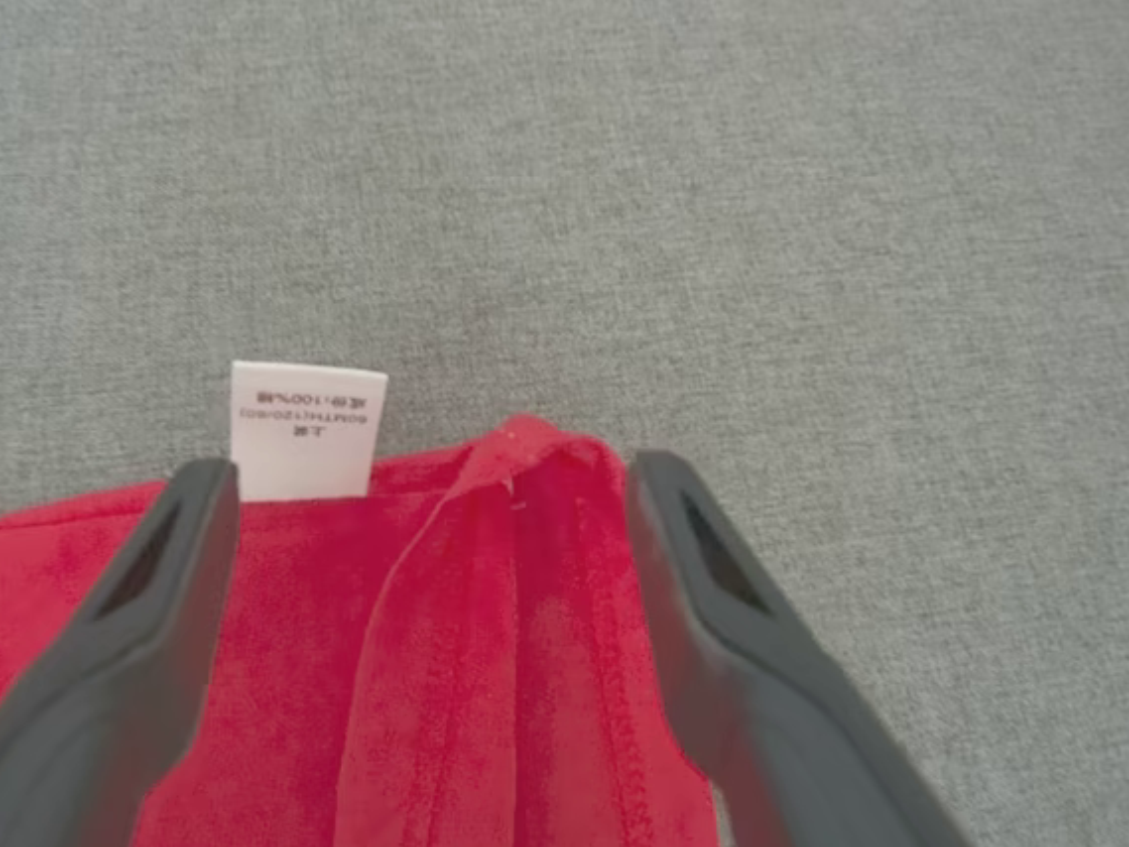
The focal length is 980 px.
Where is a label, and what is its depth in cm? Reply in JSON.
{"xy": [310, 425], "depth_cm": 17.2}
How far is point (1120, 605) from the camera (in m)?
0.19
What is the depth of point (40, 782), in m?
0.07
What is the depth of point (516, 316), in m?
0.21
